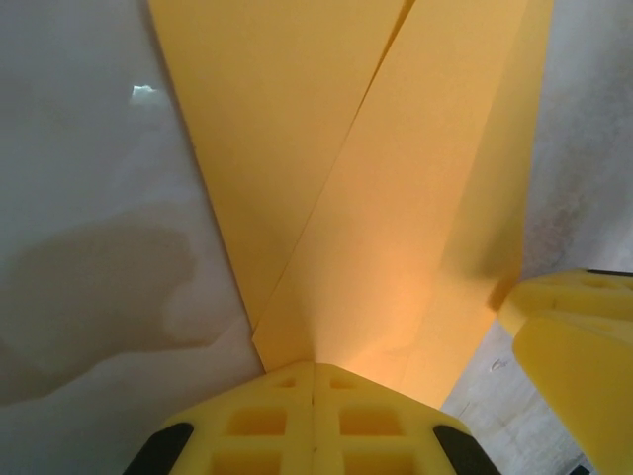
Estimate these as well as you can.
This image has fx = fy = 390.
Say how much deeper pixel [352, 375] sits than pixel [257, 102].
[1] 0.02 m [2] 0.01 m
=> 1
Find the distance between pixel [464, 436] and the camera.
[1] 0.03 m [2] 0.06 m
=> 2
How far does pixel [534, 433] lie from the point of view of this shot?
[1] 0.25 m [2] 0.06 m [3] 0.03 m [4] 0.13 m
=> 1
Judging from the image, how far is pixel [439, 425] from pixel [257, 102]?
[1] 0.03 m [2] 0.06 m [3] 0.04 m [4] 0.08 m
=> 2
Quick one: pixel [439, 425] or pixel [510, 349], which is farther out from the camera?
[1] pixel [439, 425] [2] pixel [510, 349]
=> 2
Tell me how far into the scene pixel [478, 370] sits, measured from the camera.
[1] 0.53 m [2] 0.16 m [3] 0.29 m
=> 2
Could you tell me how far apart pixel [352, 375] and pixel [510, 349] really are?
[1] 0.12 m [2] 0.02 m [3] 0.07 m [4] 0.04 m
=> 1
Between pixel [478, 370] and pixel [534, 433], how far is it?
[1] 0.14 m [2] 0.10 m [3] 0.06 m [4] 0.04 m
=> 1
